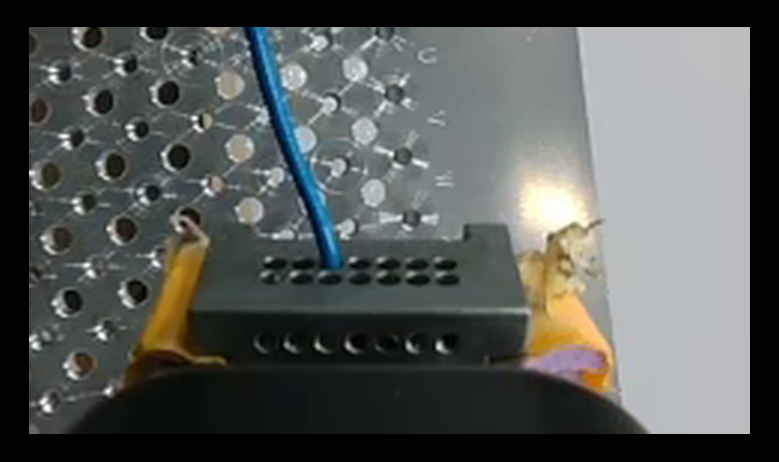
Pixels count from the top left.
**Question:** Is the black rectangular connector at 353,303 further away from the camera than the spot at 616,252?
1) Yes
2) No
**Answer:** 2

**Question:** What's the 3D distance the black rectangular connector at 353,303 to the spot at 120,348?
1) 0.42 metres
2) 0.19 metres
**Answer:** 2

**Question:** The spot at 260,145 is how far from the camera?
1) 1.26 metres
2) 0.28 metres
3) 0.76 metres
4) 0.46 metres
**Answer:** 2

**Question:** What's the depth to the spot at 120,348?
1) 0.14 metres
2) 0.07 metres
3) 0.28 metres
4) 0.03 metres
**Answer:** 3

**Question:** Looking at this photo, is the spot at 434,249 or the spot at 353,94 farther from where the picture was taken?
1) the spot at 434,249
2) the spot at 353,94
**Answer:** 2

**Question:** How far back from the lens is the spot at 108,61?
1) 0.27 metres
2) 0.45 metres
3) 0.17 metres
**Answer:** 1

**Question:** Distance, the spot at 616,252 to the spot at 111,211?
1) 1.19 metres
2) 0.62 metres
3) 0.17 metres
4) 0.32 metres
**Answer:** 3

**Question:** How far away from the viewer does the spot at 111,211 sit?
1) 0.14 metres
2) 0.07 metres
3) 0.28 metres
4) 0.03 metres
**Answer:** 3

